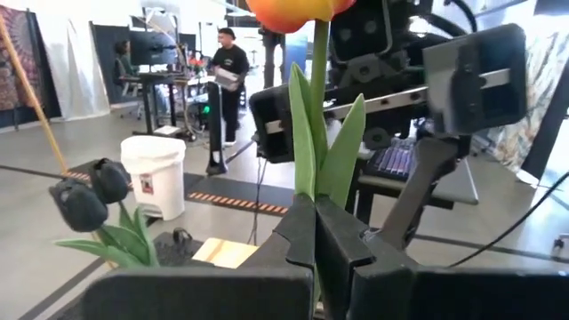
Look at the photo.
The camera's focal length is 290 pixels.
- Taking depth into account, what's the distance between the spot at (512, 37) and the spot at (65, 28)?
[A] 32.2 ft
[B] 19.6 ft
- B
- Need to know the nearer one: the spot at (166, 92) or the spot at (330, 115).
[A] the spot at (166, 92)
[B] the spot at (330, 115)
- B
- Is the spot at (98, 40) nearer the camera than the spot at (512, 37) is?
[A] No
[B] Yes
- A
